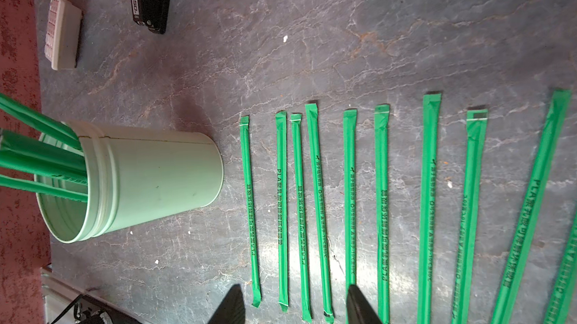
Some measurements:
Given the gripper's current pointing direction, how far ahead of the fingertips is the cup at (157, 178) in centimetres? Number only. 15.0
lateral delta fingertips to the cup at (157, 178)
(Unit: centimetres) Number only. Use signs: + is right. -14.9
